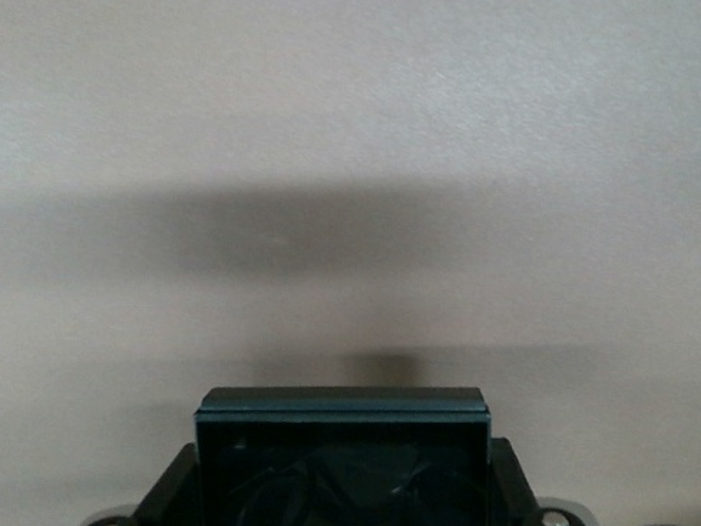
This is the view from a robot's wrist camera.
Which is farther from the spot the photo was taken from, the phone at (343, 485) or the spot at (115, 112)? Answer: the spot at (115, 112)
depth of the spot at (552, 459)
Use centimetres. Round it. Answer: approx. 18 cm
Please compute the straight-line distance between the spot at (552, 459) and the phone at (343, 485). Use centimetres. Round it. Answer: approx. 9 cm
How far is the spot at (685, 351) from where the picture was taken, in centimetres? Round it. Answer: approx. 17 cm
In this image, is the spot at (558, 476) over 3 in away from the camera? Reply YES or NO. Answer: YES
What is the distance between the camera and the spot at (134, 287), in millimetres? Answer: approx. 181 mm
